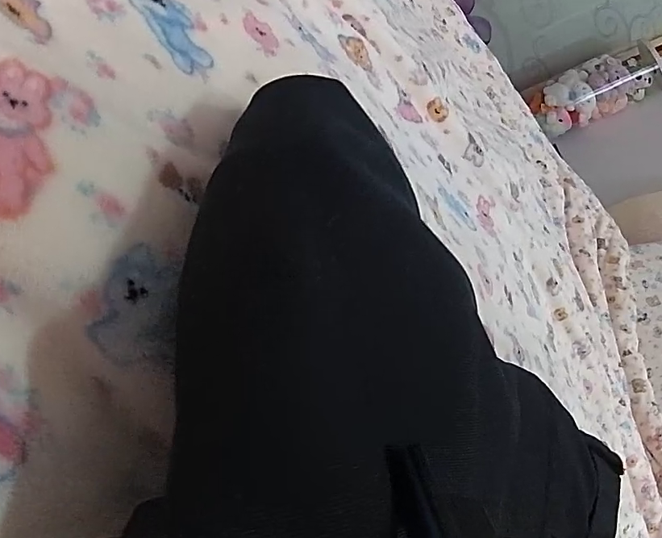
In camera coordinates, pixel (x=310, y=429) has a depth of 9.0 cm.
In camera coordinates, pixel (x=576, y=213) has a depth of 104.5 cm.
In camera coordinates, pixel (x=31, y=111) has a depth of 10.8 cm.
